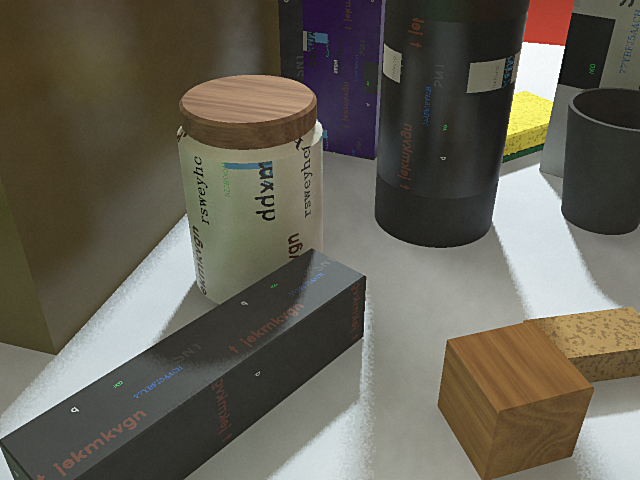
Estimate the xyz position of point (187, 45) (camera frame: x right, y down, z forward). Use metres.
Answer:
(-0.093, -0.137, 0.449)

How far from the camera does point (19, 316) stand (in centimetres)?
35.1

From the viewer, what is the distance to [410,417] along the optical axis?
12.70 inches

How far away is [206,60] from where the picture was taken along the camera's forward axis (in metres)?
0.480

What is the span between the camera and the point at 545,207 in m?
0.495

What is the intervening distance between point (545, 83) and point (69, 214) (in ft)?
1.855

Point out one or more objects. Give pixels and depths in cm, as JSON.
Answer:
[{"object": "jar", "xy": [250, 178], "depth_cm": 33.3}, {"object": "box", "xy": [598, 341], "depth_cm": 33.8}]

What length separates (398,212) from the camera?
447 mm

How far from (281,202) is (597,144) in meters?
0.224

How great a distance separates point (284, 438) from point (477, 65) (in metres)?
0.238

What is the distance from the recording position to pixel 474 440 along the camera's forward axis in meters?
0.292

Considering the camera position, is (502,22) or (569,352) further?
(502,22)

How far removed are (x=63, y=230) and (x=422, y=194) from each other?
0.225m

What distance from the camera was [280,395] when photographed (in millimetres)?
327

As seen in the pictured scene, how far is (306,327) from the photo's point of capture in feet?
1.054

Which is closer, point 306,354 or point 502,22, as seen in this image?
point 306,354

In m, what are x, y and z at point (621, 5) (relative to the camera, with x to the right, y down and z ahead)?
(0.212, -0.165, 0.449)

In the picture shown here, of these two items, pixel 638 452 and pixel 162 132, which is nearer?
pixel 638 452
